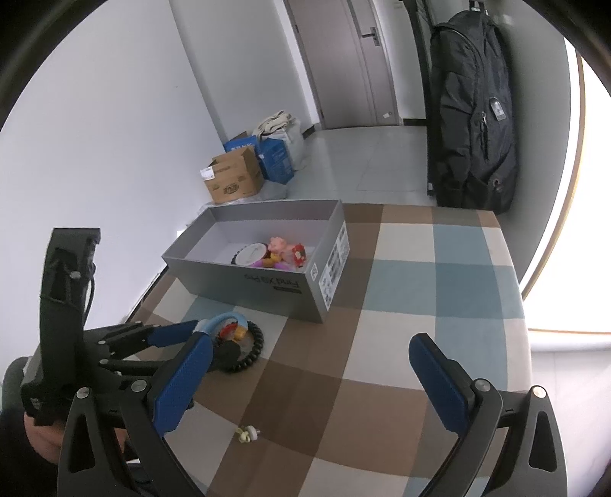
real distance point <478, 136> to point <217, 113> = 1393 millimeters
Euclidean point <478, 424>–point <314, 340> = 150 millimeters
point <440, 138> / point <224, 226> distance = 407 millimeters
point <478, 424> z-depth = 43 millimeters
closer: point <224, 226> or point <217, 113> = Point <224, 226>
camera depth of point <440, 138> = 349 millimeters
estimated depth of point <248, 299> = 211 millimeters
